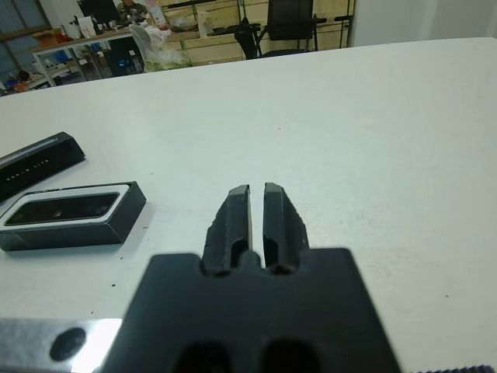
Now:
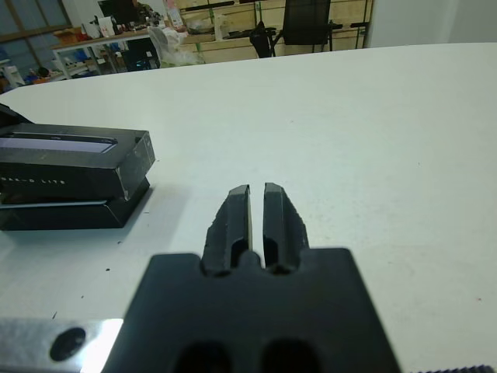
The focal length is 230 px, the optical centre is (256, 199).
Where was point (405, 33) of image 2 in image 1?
[388, 26]
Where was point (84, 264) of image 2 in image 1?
[89, 281]
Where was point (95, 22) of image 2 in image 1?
[75, 22]
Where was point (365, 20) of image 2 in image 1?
[348, 13]
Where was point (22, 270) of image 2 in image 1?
[29, 289]
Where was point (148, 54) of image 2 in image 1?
[131, 52]
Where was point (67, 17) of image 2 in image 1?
[45, 18]
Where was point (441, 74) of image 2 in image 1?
[421, 73]
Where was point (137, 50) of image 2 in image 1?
[119, 50]
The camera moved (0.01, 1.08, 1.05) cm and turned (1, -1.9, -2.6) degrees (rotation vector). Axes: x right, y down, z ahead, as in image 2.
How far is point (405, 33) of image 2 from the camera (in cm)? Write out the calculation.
Same point in image 1: (388, 26)
Lens distortion: small
Without the rotation = (388, 26) rotated by (-1, 1.9, 2.6) degrees = (404, 35)
Shift in y = 35 - 33 = 2 px, too small to triangulate
Depth ≈ 177.7 cm
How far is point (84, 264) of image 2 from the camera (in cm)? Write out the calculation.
Same point in image 1: (89, 281)
Lens distortion: small
Without the rotation = (89, 281) rotated by (-1, 1.9, 2.6) degrees = (96, 276)
Shift in x = 96 - 84 = 12 px
Pixels from centre = 96 - 256 = -160 px
Depth = (focal length · move right - pixels from centre · move ahead) / shift = (230 · 0.01 - (-160) · 1.05) / 12 = (2.3 - (-168)) / 12 = 170.3 / 12 = 14.2 cm
